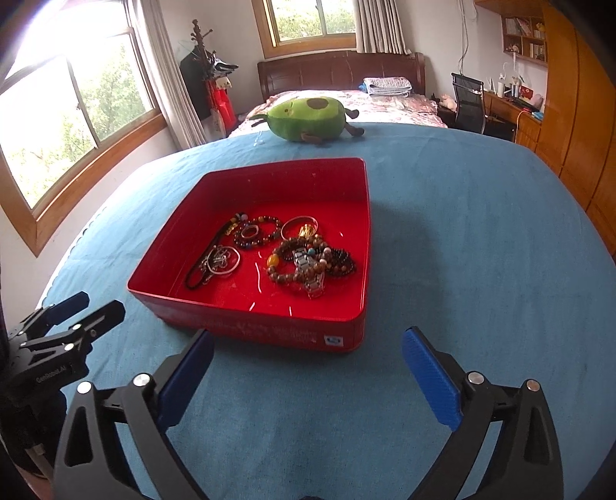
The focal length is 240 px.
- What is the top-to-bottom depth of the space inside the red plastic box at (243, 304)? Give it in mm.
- 66 millimeters.
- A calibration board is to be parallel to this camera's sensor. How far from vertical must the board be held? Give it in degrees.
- 47°.
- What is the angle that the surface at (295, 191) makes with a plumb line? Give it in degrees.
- 6°.
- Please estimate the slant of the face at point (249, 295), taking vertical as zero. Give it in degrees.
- 89°.
